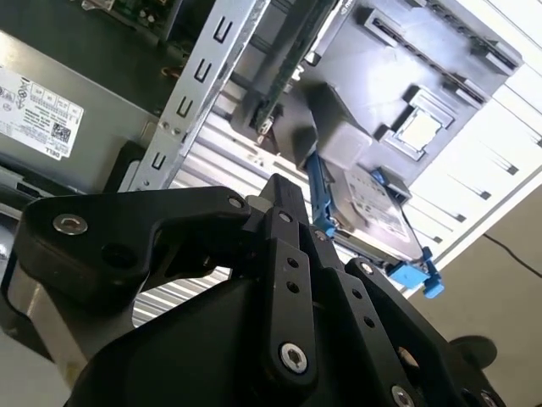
The estimated depth of the ram located at (291, 64) from the camera is 26.4cm.
In this image, the depth of the surface at (537, 221) is roughly 139.3cm.
The camera sees the surface at (66, 230) at a depth of 6.9cm.
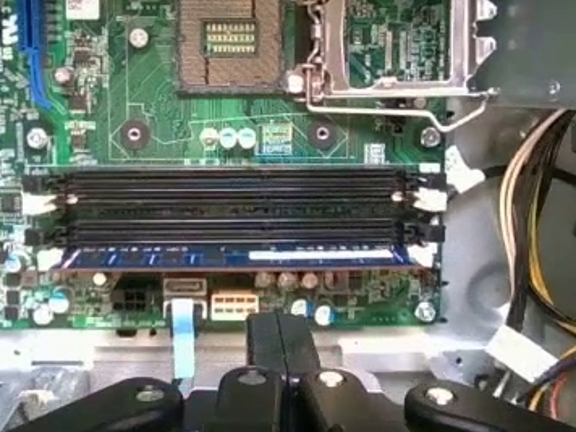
The estimated depth of the ram located at (246, 254) from the camera is 24.4cm.
In this image, the depth of the motherboard located at (135, 39) is roughly 23.8cm.
The camera sees the surface at (508, 198) at a depth of 26.8cm.
